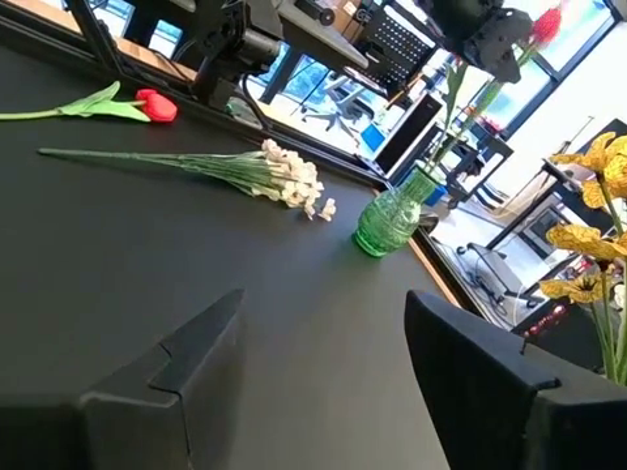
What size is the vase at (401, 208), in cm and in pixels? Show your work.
True size: about 13.1 cm
Edge pixels: (362, 248), (431, 179)
Size in pixels = sqrt((431 - 362)^2 + (248 - 179)^2) = 98 px
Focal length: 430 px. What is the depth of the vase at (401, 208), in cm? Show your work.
Distance from the camera = focal length * true size / size in pixels = 430 * 13.1 / 98 = 57.5 cm
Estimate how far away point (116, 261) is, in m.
0.330
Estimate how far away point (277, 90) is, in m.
2.966
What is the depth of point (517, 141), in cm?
486.2
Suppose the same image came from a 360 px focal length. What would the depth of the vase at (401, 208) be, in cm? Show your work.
Distance from the camera = focal length * true size / size in pixels = 360 * 13.1 / 98 = 48.1 cm
